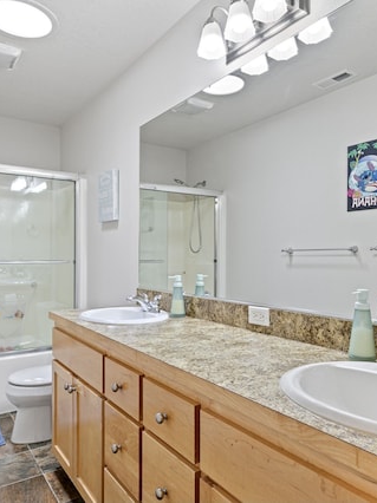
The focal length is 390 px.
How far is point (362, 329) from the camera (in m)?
1.134
